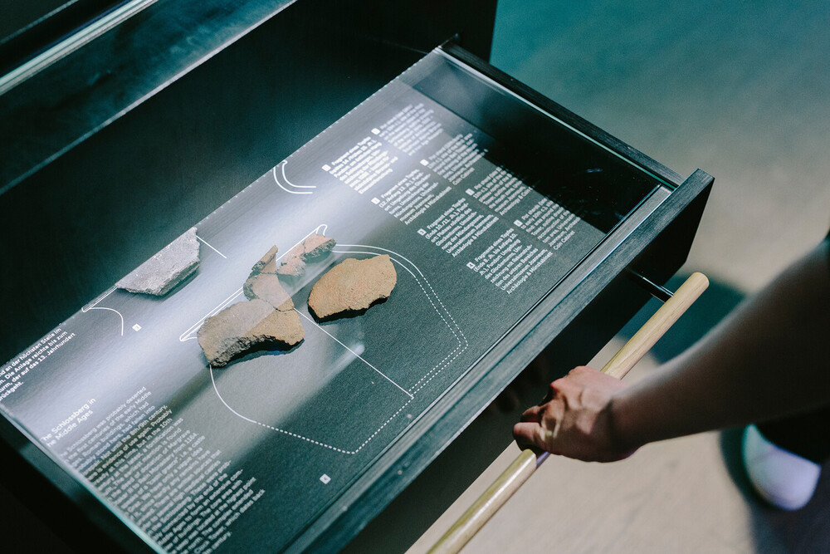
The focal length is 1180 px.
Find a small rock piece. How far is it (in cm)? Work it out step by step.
Position in the image: (248, 330)
Opposite edges: (198, 340), (299, 320)
Size in pixels = sqrt((299 - 198)**2 + (340 - 320)**2) = 103 px
Actual size ~ 8.8 cm
Distance = focal length * actual size / size in pixels = 1180 * 8.8 / 103 = 100.8 cm
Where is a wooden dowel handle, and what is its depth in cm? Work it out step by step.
Position in the image: (656, 326)
Opposite edges: (609, 375), (705, 275)
Size in pixels = sqrt((705 - 609)**2 + (375 - 275)**2) = 139 px
Actual size ~ 11.8 cm
Distance = focal length * actual size / size in pixels = 1180 * 11.8 / 139 = 100.2 cm
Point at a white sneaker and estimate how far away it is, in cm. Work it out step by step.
Position in the image: (778, 472)
Opposite edges: (743, 439), (808, 500)
Size in pixels = sqrt((808 - 743)**2 + (500 - 439)**2) = 89 px
Actual size ~ 9.2 cm
Distance = focal length * actual size / size in pixels = 1180 * 9.2 / 89 = 122.0 cm
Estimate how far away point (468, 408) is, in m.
0.929
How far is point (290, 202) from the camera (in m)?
1.084
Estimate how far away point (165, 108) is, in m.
0.886
